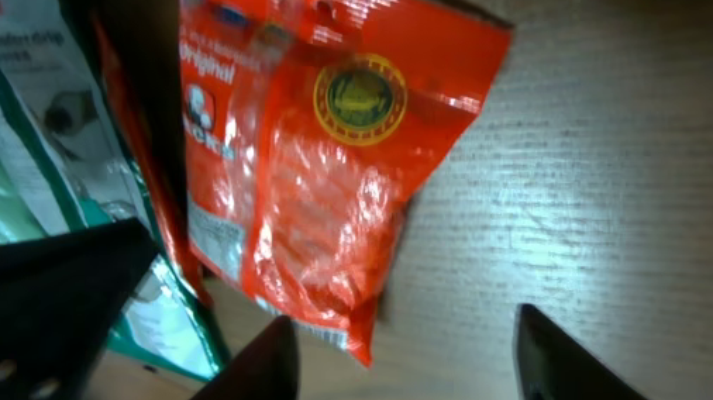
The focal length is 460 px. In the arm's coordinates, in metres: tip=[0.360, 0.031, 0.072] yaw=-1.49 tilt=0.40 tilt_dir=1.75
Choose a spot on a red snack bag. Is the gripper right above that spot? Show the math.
Red snack bag: at (338, 71)
Spot straight below the gripper: (488, 183)
Gap right in the picture ≈ -0.042 m
Gap up in the picture ≈ 0.043 m
Picture right, in the arm's axes = (cos(yaw), sin(yaw)) = (cos(-1.49), sin(-1.49)) = (0.081, -0.997)
Picture up, in the arm's axes = (-sin(yaw), cos(yaw)) = (0.997, 0.081)
Move = gap right × picture right + gap up × picture up = -0.042 × (0.081, -0.997) + 0.043 × (0.997, 0.081) = (0.039, 0.045) m
New position = tip + move = (0.360, 0.031) + (0.039, 0.045) = (0.399, 0.076) m
Length of the move = √(0.039² + 0.045²) = 0.060 m
Lined up (within 0.02 m)? 0.060 ≥ 0.02, so no
